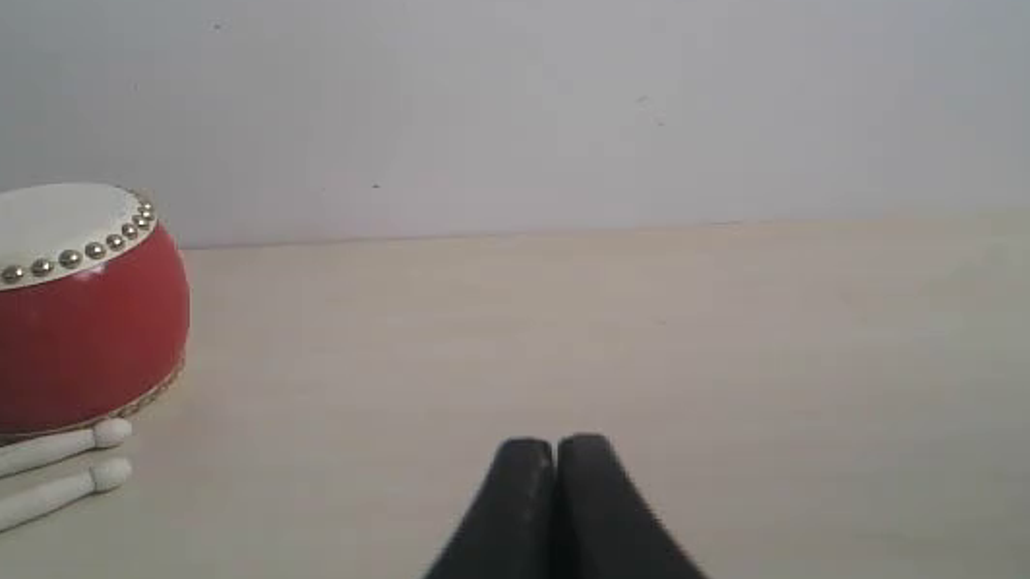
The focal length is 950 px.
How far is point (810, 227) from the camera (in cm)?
70.2
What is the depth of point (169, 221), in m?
0.70
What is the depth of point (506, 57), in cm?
64.2
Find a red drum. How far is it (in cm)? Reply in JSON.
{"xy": [53, 285], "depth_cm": 47.9}
